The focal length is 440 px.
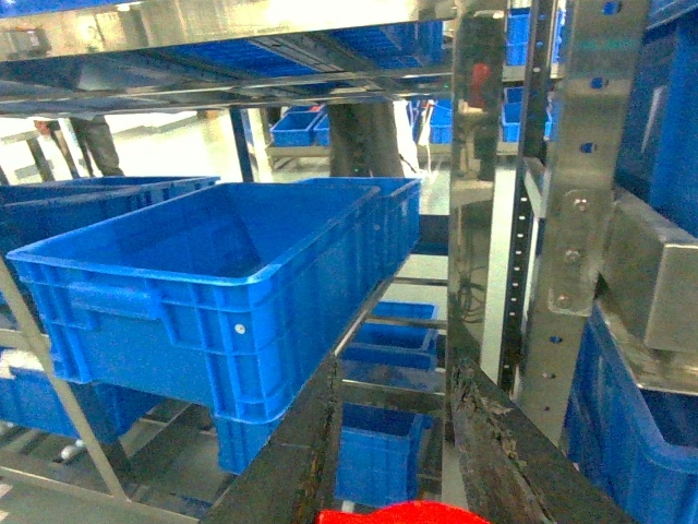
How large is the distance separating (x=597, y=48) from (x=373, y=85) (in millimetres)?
536

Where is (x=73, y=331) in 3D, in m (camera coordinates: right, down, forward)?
(-0.331, 0.067, 0.510)

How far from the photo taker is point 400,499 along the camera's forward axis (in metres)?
0.796

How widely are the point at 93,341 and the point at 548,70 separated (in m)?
0.895

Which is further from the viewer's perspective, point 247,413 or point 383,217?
point 383,217

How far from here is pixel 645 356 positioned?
343mm

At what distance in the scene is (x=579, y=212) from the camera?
39.4 cm

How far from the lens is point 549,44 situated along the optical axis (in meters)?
0.796

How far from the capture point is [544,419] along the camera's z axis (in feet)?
1.705

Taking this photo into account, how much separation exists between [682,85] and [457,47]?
7.24 inches

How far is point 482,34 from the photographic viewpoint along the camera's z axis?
0.316m

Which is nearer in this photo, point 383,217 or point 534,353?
point 534,353

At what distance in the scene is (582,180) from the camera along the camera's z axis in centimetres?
38.1

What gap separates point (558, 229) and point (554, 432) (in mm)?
266

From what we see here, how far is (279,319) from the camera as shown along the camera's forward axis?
451mm

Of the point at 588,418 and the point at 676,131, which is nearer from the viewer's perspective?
the point at 676,131

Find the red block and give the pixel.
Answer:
[401, 513]

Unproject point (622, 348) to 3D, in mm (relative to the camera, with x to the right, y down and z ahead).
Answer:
(218, 61, 355)
